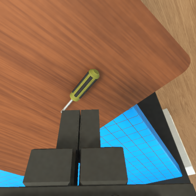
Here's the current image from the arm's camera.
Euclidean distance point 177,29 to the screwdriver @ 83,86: 100.1 cm
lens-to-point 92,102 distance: 23.0 cm
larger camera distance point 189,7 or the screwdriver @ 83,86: point 189,7
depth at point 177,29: 99.0 cm
